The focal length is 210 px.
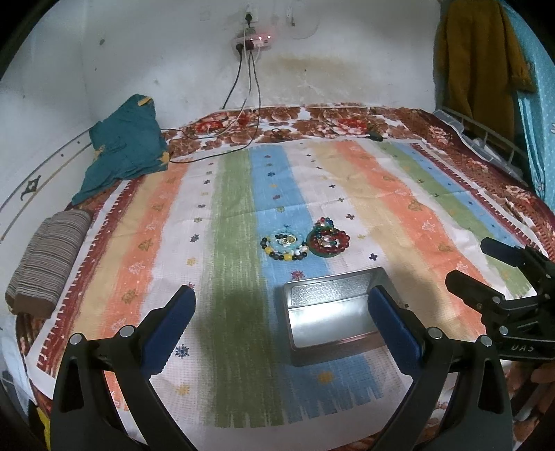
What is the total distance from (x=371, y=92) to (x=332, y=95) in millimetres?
237

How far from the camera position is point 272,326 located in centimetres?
27.4

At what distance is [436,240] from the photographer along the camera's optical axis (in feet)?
1.230

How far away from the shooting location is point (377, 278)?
10.69 inches

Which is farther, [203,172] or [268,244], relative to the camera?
[203,172]

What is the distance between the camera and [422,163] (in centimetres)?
65.6

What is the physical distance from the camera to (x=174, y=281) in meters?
0.335

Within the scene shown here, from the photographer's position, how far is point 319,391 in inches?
7.74

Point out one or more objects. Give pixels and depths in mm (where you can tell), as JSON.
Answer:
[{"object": "floral bedspread", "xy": [330, 121], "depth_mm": 881}, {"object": "empty metal tin", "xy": [331, 314], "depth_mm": 281}, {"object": "striped cloth", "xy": [399, 194], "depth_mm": 495}, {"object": "teal garment", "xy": [127, 146], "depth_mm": 661}, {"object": "striped roll", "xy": [49, 257]}]

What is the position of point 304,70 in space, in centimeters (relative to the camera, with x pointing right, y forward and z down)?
(11.3, 84.0, -78.7)

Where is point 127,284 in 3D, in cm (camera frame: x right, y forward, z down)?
(-29.9, 32.4, 10.7)

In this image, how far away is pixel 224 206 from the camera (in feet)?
1.617

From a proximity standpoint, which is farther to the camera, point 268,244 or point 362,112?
point 362,112

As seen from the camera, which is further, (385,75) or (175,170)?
(385,75)

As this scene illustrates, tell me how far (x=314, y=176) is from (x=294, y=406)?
529 millimetres

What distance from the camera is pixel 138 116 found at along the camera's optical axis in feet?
2.517

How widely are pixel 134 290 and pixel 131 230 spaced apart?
19.9 cm

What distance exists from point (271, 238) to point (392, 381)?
12.61 inches
